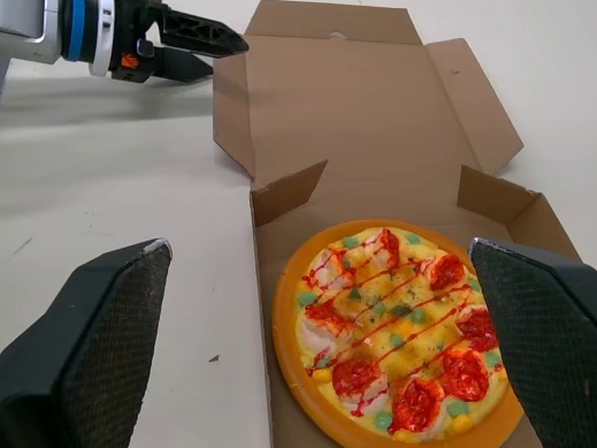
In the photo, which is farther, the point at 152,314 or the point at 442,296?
the point at 442,296

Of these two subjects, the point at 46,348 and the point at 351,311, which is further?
the point at 351,311

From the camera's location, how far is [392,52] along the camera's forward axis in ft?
1.632

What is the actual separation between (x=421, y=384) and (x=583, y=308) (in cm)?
21.6

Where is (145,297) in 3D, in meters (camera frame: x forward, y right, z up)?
(0.085, -0.029, -0.014)

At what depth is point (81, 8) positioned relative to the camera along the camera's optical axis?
0.326 metres

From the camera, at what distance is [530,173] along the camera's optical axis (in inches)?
16.43

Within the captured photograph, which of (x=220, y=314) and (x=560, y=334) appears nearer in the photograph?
(x=560, y=334)

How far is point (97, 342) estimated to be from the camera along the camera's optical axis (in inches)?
2.50

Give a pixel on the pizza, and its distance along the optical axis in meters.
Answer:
(397,331), 0.286 meters

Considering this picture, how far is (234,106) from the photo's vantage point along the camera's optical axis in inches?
15.68

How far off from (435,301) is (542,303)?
0.233m

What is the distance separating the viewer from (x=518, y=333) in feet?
0.281

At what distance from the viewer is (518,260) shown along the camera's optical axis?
0.085 m

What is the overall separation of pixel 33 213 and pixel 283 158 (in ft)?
0.639

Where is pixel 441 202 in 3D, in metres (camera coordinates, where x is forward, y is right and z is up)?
(0.377, 0.118, 0.018)

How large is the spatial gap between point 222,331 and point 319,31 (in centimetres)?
36.0

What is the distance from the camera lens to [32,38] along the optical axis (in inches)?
12.54
